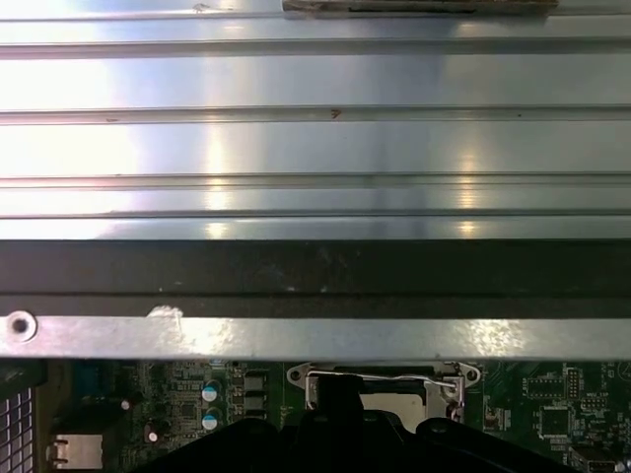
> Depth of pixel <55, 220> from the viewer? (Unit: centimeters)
23.0 cm
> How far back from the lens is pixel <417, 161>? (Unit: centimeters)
23.5 cm
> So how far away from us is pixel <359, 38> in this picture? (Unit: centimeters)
23.5 cm
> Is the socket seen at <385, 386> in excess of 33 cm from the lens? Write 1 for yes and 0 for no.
0
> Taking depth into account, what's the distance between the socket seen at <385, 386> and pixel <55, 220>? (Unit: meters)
0.213 m
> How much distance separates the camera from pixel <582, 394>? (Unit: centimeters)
21.1 cm
